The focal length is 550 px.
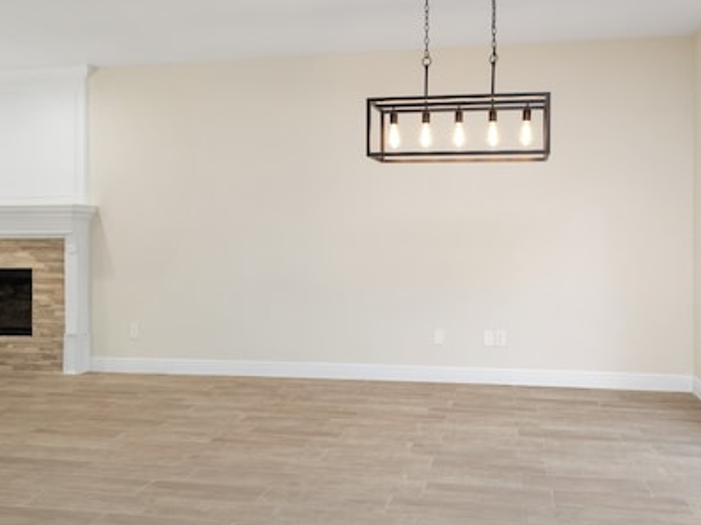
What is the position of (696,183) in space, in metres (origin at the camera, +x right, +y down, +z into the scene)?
(2.80, -0.64, 4.07)

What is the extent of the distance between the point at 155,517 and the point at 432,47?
389 centimetres

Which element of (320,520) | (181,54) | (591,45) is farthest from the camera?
(181,54)

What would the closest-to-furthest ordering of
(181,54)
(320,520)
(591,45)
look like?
(320,520) < (591,45) < (181,54)

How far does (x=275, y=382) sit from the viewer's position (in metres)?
5.04

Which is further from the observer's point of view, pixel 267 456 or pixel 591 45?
pixel 591 45

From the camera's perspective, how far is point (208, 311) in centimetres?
541

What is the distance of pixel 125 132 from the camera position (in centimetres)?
555

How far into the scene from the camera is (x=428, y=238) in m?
4.77

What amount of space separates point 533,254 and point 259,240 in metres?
2.48

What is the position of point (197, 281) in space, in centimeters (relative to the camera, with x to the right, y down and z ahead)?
(-139, 16, 542)

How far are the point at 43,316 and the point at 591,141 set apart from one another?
535 cm

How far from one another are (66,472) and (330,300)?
7.71 ft

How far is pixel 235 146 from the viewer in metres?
5.25

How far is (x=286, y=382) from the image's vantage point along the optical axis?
198 inches

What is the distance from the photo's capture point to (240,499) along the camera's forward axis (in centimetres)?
285

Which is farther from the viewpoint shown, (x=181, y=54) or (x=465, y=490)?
(x=181, y=54)

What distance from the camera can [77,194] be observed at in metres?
5.72

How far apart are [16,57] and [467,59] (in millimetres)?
4058

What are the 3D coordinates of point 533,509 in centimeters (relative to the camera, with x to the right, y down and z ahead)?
(86, 116, 255)

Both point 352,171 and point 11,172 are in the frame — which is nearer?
point 352,171

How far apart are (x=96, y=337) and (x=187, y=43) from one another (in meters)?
2.94

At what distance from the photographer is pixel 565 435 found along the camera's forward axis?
3438 millimetres
